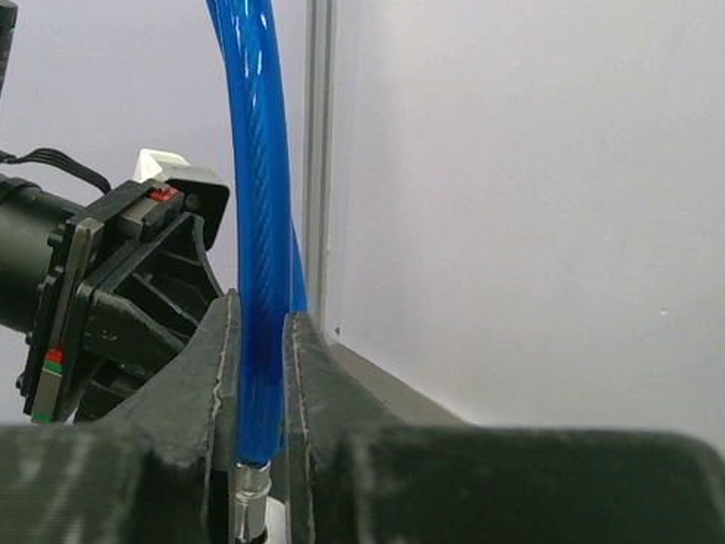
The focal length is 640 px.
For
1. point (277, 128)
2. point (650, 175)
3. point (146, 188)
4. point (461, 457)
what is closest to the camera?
point (461, 457)

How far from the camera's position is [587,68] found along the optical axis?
650mm

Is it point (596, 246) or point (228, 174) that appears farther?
point (228, 174)

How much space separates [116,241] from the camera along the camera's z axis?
236mm

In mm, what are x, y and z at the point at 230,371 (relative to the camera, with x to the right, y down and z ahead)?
(-21, 16, 100)

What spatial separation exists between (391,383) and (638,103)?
490mm

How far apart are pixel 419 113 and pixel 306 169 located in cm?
20.5

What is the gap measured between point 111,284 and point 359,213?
0.727 metres

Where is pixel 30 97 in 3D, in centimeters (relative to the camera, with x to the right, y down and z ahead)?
(-35.2, -18.5, 62.7)

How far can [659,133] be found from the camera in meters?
0.623

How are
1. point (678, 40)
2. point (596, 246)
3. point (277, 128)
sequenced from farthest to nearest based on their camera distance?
point (596, 246), point (678, 40), point (277, 128)

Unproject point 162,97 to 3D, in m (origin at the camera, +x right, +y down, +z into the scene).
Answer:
(-0.242, -0.211, 0.736)

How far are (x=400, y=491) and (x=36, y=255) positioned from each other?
23.2 centimetres

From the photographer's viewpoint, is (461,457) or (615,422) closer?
(461,457)

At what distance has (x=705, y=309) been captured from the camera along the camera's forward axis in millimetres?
636

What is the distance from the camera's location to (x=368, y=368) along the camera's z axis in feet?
3.158

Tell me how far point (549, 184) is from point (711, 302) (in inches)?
7.43

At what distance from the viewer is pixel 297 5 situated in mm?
829

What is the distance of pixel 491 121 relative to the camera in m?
0.738

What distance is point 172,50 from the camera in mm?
724

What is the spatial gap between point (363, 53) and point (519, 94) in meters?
0.236

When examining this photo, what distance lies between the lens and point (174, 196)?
11.03 inches

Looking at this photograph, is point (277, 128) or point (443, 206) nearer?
point (277, 128)
